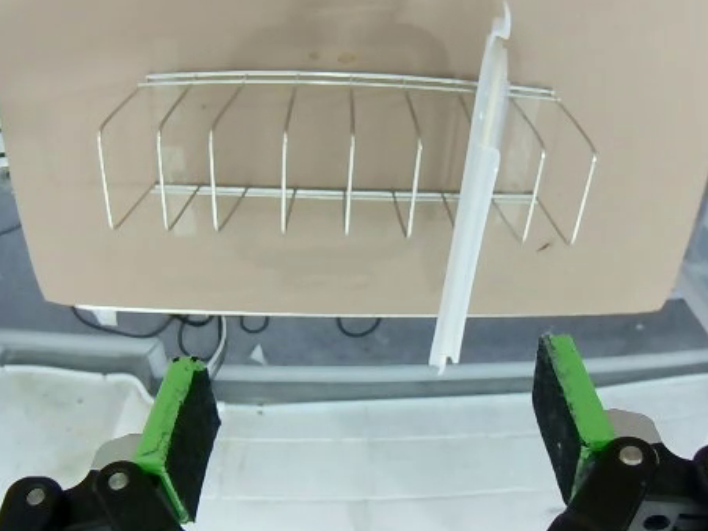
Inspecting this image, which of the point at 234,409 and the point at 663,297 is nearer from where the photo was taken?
the point at 663,297

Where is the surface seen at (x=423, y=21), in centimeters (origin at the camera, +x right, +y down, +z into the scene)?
(4.6, -16.7, 36.4)

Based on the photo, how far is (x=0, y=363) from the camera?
1691 millimetres

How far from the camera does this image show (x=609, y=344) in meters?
1.731

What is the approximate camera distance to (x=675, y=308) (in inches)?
65.64

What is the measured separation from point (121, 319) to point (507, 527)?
4.059 ft

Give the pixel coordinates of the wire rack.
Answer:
[343, 154]

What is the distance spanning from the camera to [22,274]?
1.539 m

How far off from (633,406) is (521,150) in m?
1.569

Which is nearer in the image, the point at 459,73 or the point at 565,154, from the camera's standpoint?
the point at 459,73

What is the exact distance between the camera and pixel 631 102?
0.393m

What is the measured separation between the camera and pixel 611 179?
42.9cm

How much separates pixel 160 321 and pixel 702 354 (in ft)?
6.001

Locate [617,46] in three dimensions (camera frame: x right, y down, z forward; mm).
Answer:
(195, -161, 370)

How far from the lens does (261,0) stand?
0.355 meters

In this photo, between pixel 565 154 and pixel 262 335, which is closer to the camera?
pixel 565 154

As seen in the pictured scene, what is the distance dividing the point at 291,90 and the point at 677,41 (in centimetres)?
29.7

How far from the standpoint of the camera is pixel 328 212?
44.1cm
